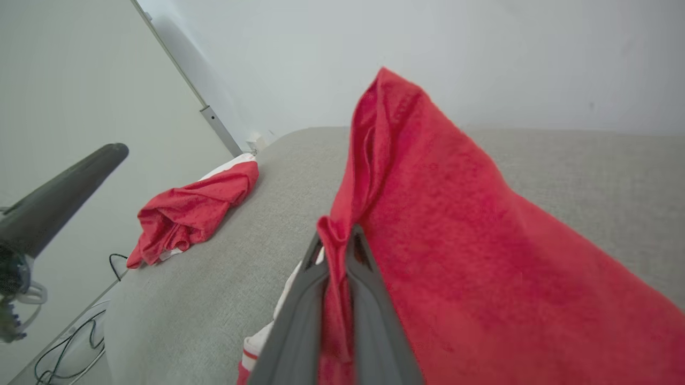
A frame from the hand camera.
- the spot at pixel (147, 164) camera distance: 925 millimeters
- the spot at pixel (607, 167)/the spot at pixel (198, 231) farther from lens: the spot at pixel (198, 231)
- the spot at pixel (184, 304) depth: 288 millimeters
- the spot at pixel (56, 98) compared to the spot at pixel (103, 254), nearer: the spot at pixel (56, 98)
- depth reading for the spot at pixel (60, 283): 785 millimeters
- direct distance the spot at pixel (198, 231)–the spot at pixel (184, 304): 106 millimeters
